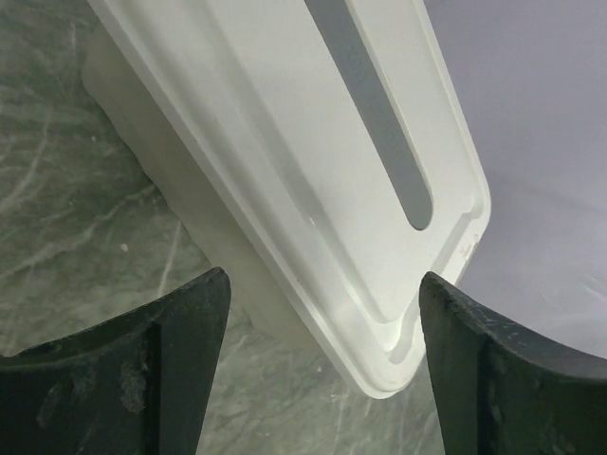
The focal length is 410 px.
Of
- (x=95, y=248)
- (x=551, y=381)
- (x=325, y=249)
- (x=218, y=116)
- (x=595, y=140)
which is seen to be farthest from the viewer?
(x=595, y=140)

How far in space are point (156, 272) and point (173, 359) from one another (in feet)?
0.711

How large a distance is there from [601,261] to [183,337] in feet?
1.843

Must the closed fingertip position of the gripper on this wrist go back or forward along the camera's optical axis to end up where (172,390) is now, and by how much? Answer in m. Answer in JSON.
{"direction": "back", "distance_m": 0.048}

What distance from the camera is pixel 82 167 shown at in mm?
279

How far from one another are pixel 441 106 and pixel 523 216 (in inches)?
13.30

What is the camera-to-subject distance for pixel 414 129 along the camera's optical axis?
271 millimetres

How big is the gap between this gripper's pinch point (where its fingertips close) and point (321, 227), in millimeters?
59

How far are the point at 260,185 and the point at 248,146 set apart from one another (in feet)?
0.057

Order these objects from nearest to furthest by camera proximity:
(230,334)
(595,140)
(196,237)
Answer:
(196,237) < (230,334) < (595,140)

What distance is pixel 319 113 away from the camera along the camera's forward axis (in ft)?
0.681

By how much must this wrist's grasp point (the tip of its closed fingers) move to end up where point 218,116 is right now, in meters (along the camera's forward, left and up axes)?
(0.021, 0.042, 0.064)

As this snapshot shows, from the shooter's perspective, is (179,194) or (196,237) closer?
(179,194)

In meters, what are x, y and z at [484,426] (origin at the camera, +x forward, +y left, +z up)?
(0.079, -0.037, -0.040)

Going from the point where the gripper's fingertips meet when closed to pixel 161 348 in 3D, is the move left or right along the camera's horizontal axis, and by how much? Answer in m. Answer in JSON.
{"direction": "left", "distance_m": 0.040}

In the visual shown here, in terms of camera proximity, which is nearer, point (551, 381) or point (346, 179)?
point (551, 381)

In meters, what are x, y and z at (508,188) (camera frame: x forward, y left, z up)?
(0.569, -0.298, 0.057)

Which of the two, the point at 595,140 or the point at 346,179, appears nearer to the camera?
the point at 346,179

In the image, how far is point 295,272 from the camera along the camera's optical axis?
0.198 metres

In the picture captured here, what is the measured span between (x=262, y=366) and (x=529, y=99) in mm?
498

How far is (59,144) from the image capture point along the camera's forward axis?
0.270 meters

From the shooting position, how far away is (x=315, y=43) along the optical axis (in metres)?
0.209

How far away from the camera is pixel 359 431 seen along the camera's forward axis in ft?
1.459

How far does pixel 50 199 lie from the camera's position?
0.265m

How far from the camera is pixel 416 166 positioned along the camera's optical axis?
270mm

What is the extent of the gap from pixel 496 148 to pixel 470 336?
57.0 centimetres

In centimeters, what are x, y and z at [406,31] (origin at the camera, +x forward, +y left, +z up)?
(27.6, -7.1, 13.5)
